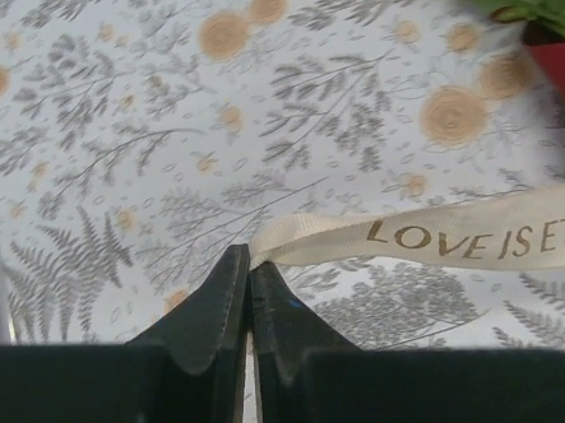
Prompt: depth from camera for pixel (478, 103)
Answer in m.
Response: Approx. 0.332 m

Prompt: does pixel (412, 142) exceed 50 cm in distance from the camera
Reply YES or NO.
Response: NO

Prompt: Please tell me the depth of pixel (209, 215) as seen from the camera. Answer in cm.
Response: Approx. 37.1 cm

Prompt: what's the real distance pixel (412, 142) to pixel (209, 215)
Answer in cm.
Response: Approx. 15.3 cm

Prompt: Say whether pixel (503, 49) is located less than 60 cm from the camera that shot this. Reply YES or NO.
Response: YES

